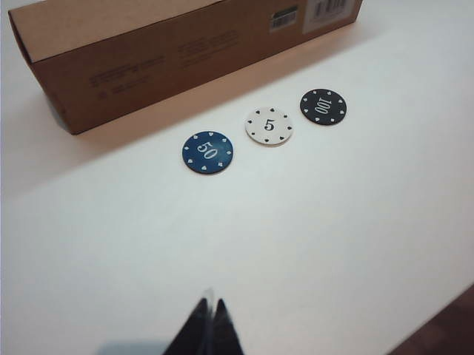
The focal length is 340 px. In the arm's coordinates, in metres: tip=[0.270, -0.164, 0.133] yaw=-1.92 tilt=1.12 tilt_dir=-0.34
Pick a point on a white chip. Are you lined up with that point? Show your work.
White chip: pixel (268, 126)
Where the gripper would land if lowered vertically: below the image
Gap right in the image ≈ 0.025 m
Gap up in the image ≈ 0.165 m
Image right, in the arm's axes = (cos(yaw), sin(yaw)) = (cos(-1.92), sin(-1.92)) = (-0.342, -0.940)
Image up, in the arm's axes = (-sin(yaw), cos(yaw)) = (0.940, -0.342)
Move = gap right × image right + gap up × image up = 0.025 × (-0.342, -0.940) + 0.165 × (0.940, -0.342) = (0.147, -0.080) m
New position = tip + move = (0.270, -0.164) + (0.147, -0.080) = (0.417, -0.244) m
Distance to move = √(0.147² + (-0.080)²) = 0.167 m
Lined up (within 0.02 m)? 0.167 ≥ 0.02, so no
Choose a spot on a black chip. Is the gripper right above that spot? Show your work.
Black chip: pixel (322, 106)
Where the gripper would land if lowered vertically: below the image
Gap right in the image ≈ 0.071 m
Gap up in the image ≈ 0.189 m
Image right, in the arm's axes = (cos(yaw), sin(yaw)) = (cos(-1.92), sin(-1.92)) = (-0.342, -0.940)
Image up, in the arm's axes = (-sin(yaw), cos(yaw)) = (0.940, -0.342)
Move = gap right × image right + gap up × image up = 0.071 × (-0.342, -0.940) + 0.189 × (0.940, -0.342) = (0.153, -0.131) m
New position = tip + move = (0.270, -0.164) + (0.153, -0.131) = (0.423, -0.295) m
Distance to move = √(0.153² + (-0.131)²) = 0.201 m
Lined up (within 0.02 m)? 0.201 ≥ 0.02, so no
